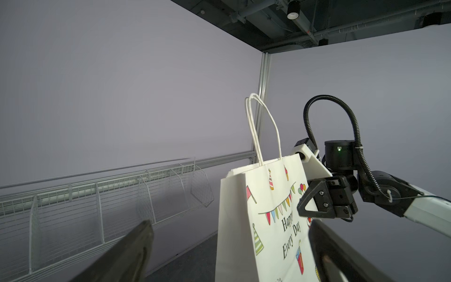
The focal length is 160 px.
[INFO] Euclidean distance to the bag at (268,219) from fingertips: 4.3 inches
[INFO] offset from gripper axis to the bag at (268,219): right by 1.9 inches / down by 3.0 inches
